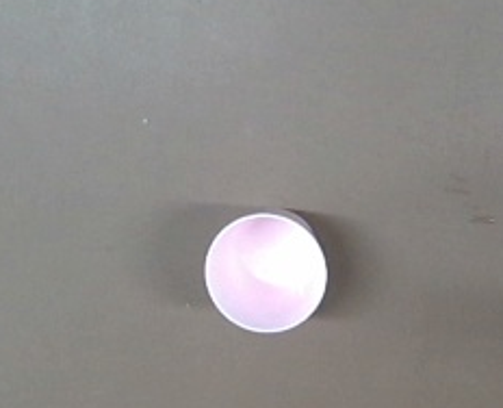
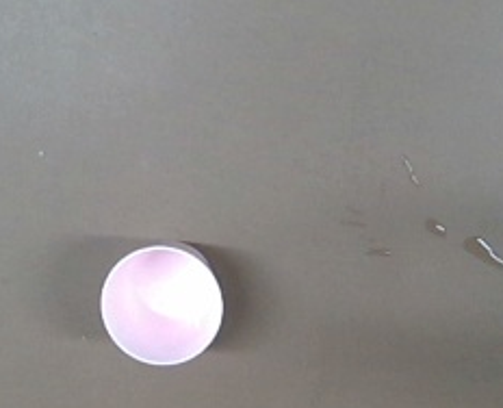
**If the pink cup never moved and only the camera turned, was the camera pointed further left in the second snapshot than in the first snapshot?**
no

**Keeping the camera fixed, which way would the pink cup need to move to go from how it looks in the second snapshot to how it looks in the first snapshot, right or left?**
right

